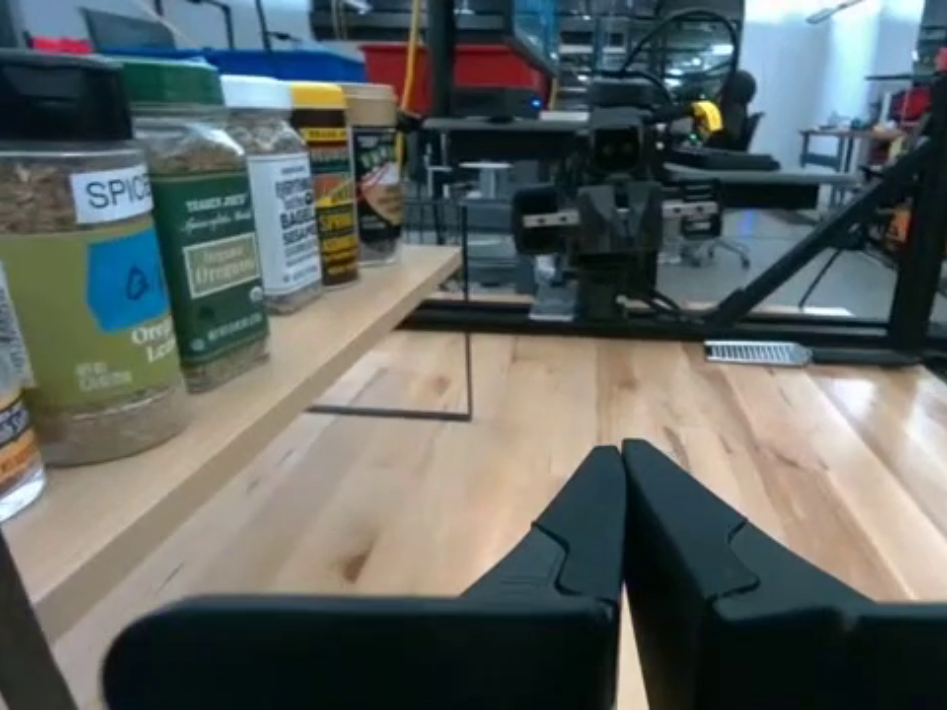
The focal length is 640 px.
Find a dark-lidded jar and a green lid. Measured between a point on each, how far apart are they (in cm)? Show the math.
Dark-lidded jar: at (196, 158), depth ≈ 20.8 cm
Green lid: at (160, 81), depth ≈ 19.6 cm
Gap in the image plane ≈ 2.1 cm
Depth gap = 20.8 − 19.6 = 1.2 cm
Total distance = √(gap in the image plane² + depth gap²) = √(2.1² + 1.2²) = 2.4 cm
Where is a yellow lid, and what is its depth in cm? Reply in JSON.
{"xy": [314, 95], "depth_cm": 32.6}
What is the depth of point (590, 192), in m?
0.55
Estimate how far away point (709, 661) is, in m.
0.06
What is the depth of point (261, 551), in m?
0.38
